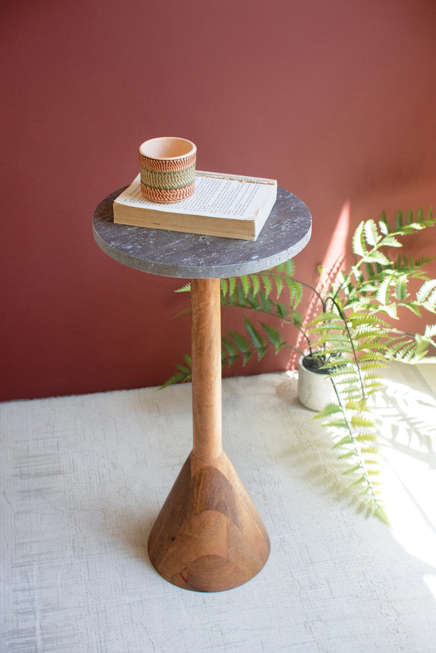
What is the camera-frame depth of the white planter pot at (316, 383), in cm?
203.3
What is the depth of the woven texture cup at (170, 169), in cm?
116.0
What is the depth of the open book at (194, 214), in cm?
115.8
